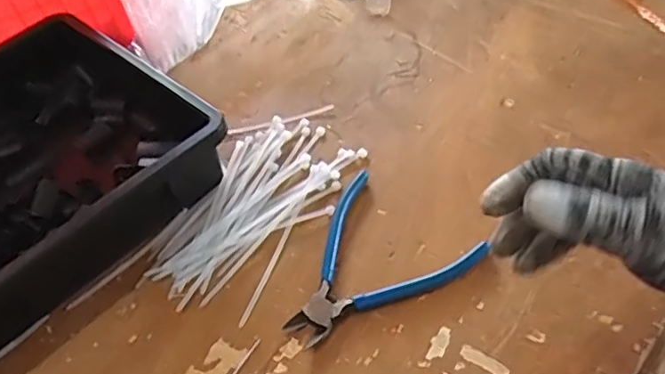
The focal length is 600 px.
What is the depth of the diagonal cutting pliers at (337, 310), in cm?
42.3
